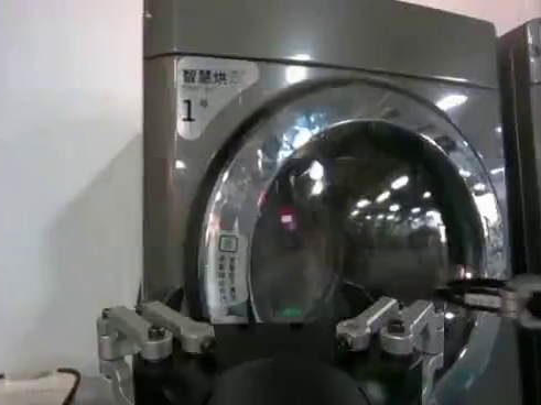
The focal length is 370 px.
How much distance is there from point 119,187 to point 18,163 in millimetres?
293

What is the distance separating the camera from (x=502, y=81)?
80.6 centimetres

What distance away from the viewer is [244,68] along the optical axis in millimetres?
545

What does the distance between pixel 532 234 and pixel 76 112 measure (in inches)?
48.83

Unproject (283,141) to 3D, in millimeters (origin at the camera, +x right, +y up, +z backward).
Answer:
(19, 91, -548)

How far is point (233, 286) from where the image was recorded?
50.7cm

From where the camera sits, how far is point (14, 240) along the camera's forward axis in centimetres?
100.4

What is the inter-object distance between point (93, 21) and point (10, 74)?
0.306 m

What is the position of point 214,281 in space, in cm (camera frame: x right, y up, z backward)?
(-7.9, -11.0, -50.2)

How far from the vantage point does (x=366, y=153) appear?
631 mm

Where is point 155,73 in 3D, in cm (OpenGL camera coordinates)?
(-16.7, 18.8, -52.1)

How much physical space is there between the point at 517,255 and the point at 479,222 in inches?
8.62

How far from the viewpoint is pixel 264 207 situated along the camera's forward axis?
546mm

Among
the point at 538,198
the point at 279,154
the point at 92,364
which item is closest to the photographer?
the point at 279,154

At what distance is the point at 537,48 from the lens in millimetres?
772

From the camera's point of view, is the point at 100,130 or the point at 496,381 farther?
the point at 100,130

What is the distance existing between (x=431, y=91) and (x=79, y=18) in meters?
1.092

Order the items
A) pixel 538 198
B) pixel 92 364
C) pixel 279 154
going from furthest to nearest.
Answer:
1. pixel 92 364
2. pixel 538 198
3. pixel 279 154

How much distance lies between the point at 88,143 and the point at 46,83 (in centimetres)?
22.3

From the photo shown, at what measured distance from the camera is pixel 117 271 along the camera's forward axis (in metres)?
1.090

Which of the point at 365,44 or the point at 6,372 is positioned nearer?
the point at 365,44

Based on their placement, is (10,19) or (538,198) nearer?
(538,198)

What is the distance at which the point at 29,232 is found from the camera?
3.341ft
